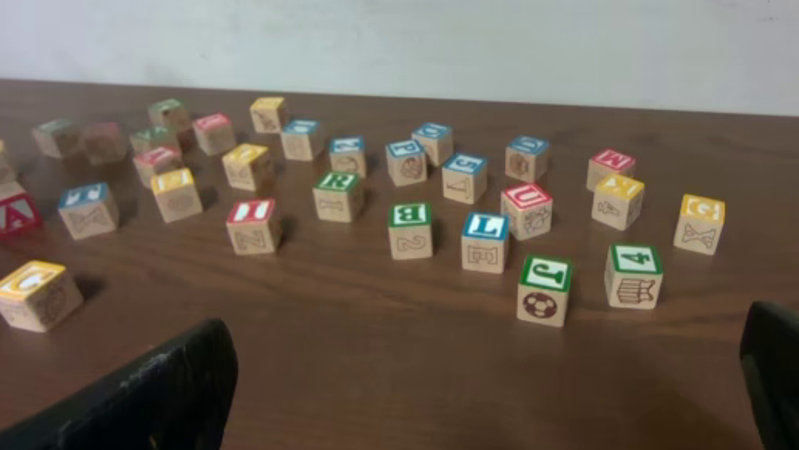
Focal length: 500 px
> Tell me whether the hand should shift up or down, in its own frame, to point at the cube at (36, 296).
Down
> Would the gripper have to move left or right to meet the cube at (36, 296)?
Left
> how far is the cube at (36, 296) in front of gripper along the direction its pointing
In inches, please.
6.8 inches
